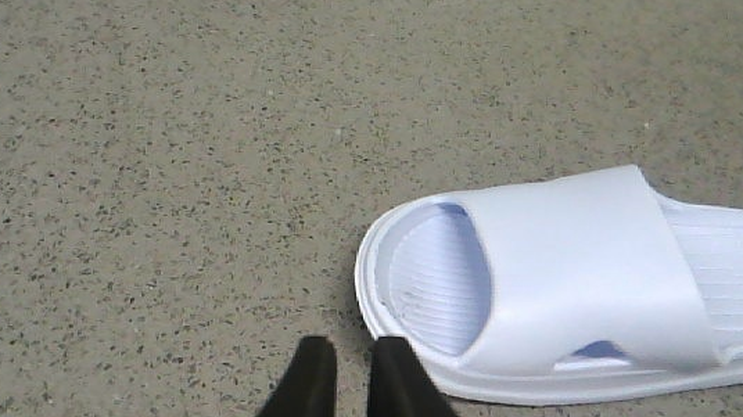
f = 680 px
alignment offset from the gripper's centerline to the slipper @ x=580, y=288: Right: 0.086 m, down: 0.053 m
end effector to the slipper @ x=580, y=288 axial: 0.129 m
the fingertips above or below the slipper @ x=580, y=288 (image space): Below
